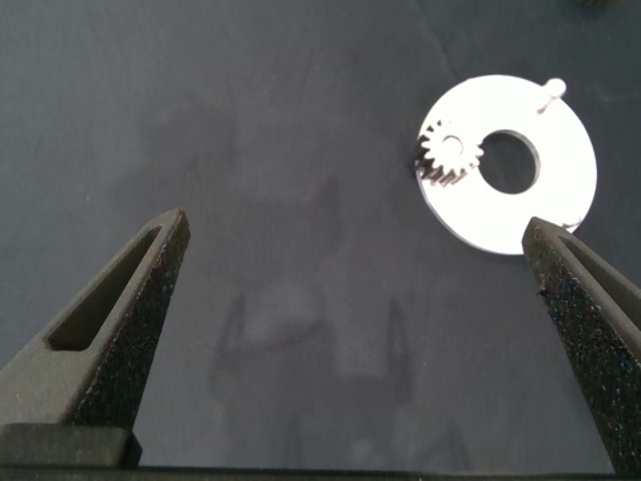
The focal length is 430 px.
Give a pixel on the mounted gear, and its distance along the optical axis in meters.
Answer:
(446, 151), 0.292 meters

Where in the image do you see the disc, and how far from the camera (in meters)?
(566, 187), 0.326 meters

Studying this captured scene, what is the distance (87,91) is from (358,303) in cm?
24.4

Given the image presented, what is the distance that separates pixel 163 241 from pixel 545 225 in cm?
10.2

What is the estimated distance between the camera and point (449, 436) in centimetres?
28.9

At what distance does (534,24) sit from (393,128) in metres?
0.158

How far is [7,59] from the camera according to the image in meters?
0.305

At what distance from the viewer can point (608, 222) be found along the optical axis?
32.9cm

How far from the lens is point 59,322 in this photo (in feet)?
0.266

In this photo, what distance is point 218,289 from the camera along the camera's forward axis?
291mm

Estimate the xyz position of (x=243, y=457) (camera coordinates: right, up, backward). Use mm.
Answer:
(-49, -138, -274)

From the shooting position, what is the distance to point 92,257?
28.6cm

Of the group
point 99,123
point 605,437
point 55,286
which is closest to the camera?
point 605,437

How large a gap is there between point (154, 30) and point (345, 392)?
0.967ft

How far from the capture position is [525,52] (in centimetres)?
34.9

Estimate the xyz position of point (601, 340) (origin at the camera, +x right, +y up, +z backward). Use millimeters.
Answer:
(58, -21, -89)

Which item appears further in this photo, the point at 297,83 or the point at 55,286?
the point at 297,83

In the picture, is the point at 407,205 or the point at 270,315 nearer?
the point at 270,315

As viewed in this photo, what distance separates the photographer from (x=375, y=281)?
0.303m
